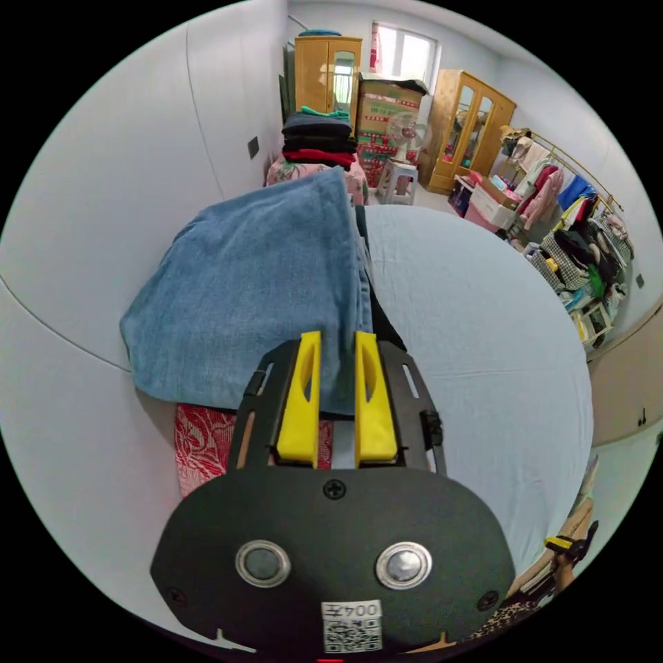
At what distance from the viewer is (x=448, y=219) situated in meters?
0.556

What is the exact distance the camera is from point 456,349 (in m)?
0.363

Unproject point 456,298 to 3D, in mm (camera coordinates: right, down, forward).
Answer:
(292, -94, 413)

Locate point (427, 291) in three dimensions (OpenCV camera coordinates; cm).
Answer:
(21.4, -10.6, 41.6)

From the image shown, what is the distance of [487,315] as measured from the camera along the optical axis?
15.73 inches

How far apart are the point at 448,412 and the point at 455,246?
0.481m

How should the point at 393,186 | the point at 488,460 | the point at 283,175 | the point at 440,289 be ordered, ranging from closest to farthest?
the point at 488,460
the point at 440,289
the point at 283,175
the point at 393,186

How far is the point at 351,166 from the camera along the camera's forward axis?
0.922m

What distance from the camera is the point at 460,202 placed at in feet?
6.870

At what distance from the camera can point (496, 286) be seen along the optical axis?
0.437m

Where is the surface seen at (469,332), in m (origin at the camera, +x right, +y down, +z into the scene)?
(0.302, -0.011, 0.380)

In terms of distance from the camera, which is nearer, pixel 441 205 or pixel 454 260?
pixel 454 260

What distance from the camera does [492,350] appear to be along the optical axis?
0.365m

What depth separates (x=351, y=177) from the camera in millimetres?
927

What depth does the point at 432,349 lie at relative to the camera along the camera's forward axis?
0.362 metres

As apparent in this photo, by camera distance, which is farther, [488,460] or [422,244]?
[422,244]

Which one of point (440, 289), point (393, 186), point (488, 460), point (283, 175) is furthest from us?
point (393, 186)

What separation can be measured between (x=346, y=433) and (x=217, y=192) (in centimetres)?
77.6

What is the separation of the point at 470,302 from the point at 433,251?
17.6 centimetres

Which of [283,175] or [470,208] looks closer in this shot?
[283,175]

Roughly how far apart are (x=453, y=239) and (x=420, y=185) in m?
3.221

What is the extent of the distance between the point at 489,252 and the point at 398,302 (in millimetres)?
458

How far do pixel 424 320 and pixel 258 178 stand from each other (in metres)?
1.152
